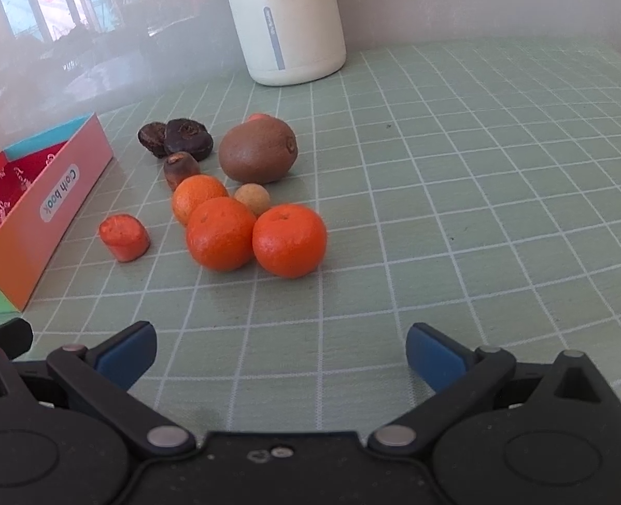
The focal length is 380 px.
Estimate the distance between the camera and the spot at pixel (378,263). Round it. 22 cm
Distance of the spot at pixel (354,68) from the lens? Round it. 49 cm
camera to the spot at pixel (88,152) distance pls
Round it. 34 cm
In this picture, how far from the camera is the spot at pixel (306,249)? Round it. 19 cm
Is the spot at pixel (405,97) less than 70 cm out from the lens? yes
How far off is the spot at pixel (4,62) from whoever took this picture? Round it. 49 cm
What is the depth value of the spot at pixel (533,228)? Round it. 21 cm
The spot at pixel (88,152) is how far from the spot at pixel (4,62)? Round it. 45 cm
